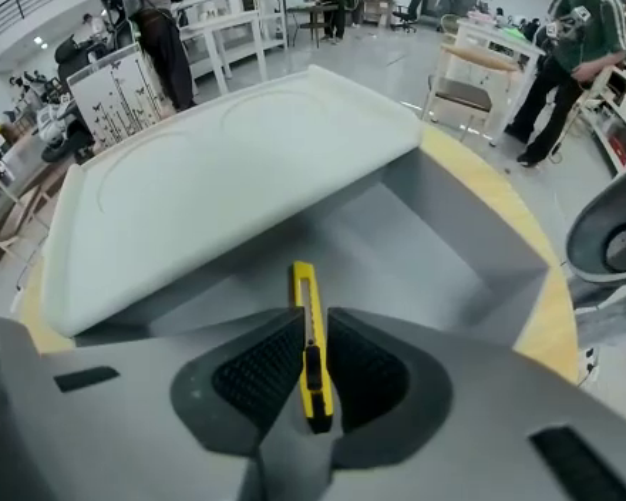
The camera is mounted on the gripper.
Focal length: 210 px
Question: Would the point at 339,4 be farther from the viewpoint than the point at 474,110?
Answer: Yes.

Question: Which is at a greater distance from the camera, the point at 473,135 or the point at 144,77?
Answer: My answer is the point at 473,135.

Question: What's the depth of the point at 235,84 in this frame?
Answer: It's about 6.4 ft away.

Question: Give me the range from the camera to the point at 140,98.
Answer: 0.5 ft or so.

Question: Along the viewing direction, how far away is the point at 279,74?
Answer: 6.6 ft or so.

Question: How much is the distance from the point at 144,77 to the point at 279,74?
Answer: About 8.7 ft apart.

